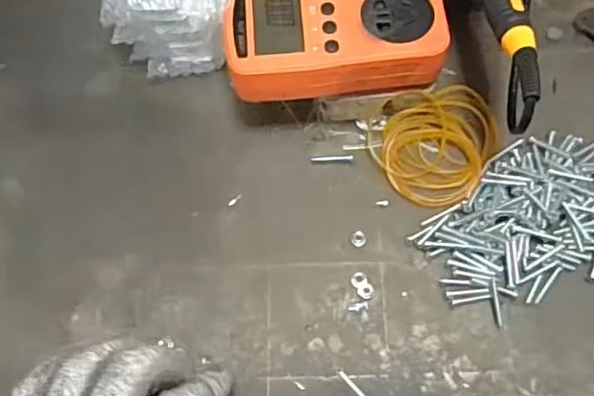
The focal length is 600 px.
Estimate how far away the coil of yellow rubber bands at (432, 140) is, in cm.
37.7
